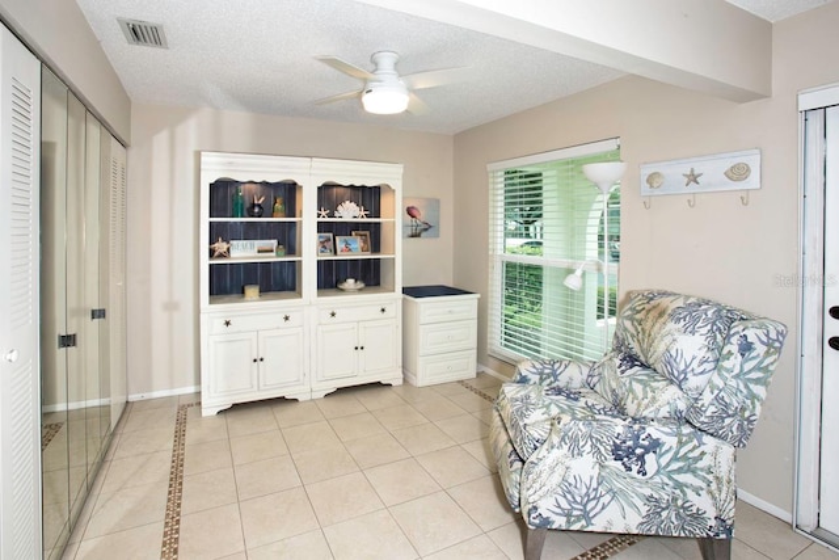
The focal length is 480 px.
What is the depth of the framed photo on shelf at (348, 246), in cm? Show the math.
Endpoints: (335, 245), (361, 245)
Physical span ≈ 24.3 cm
Apparent span = 361 − 335 = 26 px
Distance from the camera = focal length × physical span ÷ apparent span = 480 × 24.3 ÷ 26 = 448.6 cm
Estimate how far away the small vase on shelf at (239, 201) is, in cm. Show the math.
Endpoints: (238, 186), (238, 217)
Physical span ≈ 26.5 cm
Apparent span = 217 − 186 = 31 px
Distance from the camera = focal length × physical span ÷ apparent span = 480 × 26.5 ÷ 31 = 410.3 cm
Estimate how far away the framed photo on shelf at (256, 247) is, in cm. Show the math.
Endpoints: (229, 248), (277, 248)
Physical span ≈ 41.5 cm
Apparent span = 277 − 229 = 48 px
Distance from the camera = focal length × physical span ÷ apparent span = 480 × 41.5 ÷ 48 = 415.0 cm
